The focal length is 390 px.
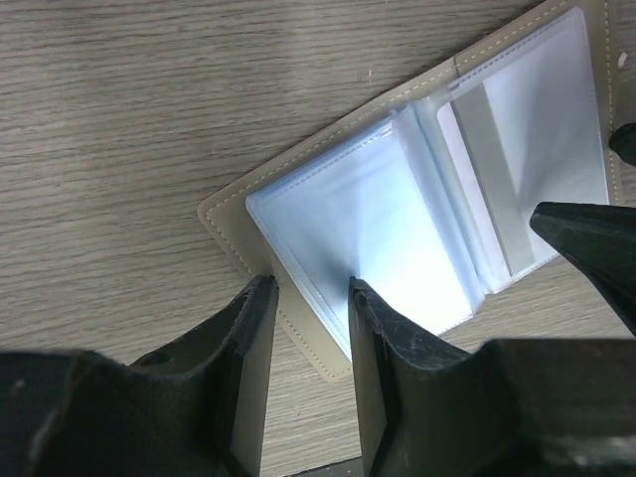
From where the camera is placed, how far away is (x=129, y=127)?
122mm

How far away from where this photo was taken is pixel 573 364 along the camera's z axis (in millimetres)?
33

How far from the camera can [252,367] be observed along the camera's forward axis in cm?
9.5

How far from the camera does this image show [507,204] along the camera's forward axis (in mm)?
156

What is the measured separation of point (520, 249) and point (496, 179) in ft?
0.120

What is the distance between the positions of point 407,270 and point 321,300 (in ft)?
0.121

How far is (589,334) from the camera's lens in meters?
0.215

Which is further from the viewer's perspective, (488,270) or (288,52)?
(488,270)

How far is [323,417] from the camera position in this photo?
19.5cm

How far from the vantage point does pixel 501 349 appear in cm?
3.5

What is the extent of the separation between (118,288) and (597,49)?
19.8 cm

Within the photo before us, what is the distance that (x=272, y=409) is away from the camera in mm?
185

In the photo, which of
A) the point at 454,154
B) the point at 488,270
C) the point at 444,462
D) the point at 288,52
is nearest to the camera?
the point at 444,462

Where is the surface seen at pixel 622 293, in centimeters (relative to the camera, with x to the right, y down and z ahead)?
(10.5, 1.8, 13.3)

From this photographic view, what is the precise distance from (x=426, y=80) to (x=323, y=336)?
0.363 ft

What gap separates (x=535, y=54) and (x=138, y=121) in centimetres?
13.7

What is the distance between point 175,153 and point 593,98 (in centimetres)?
15.7

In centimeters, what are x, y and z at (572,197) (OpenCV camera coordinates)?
(10.7, -1.8, 16.3)

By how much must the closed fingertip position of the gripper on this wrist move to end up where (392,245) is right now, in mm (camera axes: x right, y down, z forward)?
(32, -16, 2)

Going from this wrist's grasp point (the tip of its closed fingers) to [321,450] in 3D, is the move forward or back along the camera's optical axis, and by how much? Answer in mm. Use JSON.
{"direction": "forward", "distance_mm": 56}

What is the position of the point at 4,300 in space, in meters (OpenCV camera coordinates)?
(-0.110, 0.021, 0.135)

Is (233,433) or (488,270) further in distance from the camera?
(488,270)

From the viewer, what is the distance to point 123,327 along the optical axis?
0.491 ft

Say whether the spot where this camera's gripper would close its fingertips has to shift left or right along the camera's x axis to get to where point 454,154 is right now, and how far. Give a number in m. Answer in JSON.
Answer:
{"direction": "right", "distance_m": 0.053}

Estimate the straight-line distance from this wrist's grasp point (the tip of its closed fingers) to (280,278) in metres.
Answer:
0.013

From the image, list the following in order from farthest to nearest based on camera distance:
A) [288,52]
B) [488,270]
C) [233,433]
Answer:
[488,270], [288,52], [233,433]
